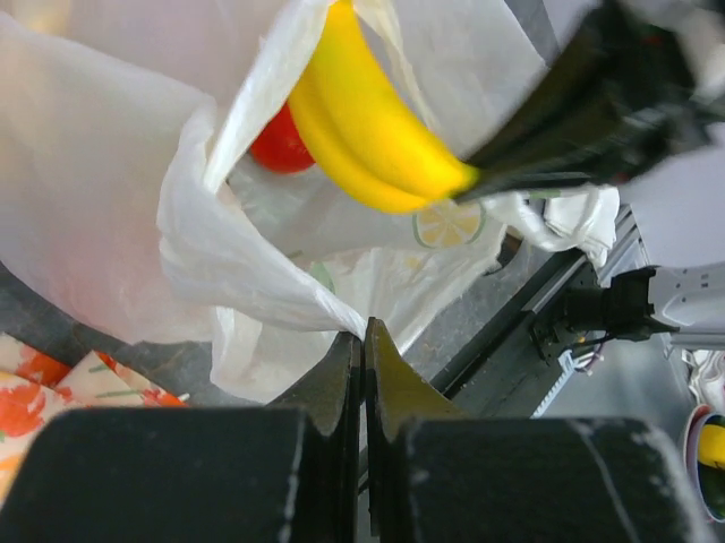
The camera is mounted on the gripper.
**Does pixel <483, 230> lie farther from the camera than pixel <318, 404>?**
Yes.

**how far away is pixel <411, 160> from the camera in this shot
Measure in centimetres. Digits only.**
22.2

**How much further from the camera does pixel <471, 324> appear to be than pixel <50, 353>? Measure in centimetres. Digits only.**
25.2

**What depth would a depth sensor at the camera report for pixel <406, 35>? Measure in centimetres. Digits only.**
28.9

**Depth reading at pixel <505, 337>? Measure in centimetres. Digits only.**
58.9

